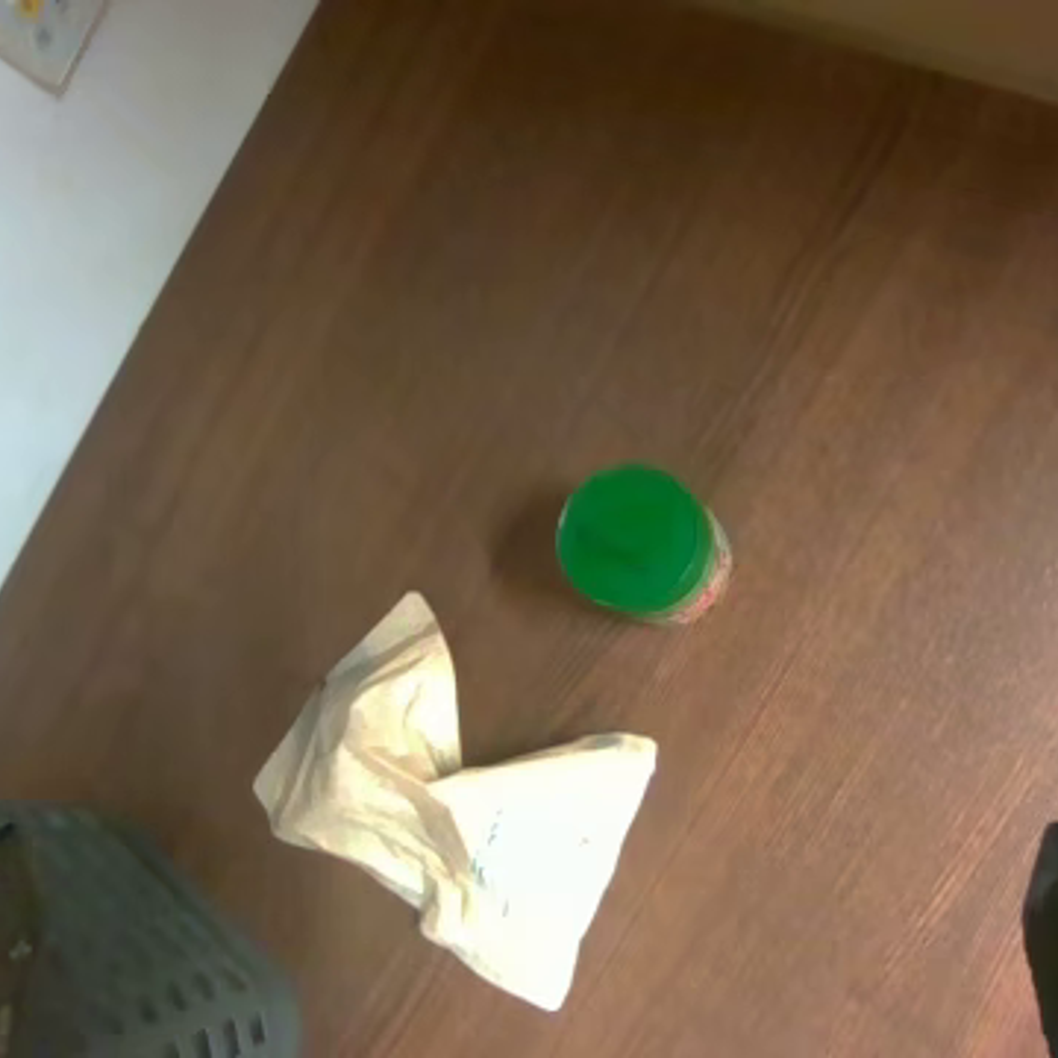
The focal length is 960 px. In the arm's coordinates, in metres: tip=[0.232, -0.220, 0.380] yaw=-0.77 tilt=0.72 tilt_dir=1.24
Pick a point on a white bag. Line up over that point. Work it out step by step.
White bag: at (486, 841)
Where the gripper would land: (834, 762)
Gap right in the picture ≈ -0.158 m
Gap up in the picture ≈ -0.038 m
Picture right, in the arm's axes = (cos(yaw), sin(yaw)) = (cos(-0.77), sin(-0.77)) = (0.718, -0.696)
Picture up, in the arm's axes = (-sin(yaw), cos(yaw)) = (0.696, 0.718)
Move = gap right * picture right + gap up * picture up = -0.158 * (0.718, -0.696) + (-0.038) * (0.696, 0.718) = (-0.140, 0.083) m
Target = tip + move = (0.232, -0.220) + (-0.140, 0.083) = (0.092, -0.137) m
Length of the move = sqrt((-0.140)^2 + 0.083^2) = 0.163 m
Lined up before the move (within 0.02 m)? 0.163 >= 0.02, so no
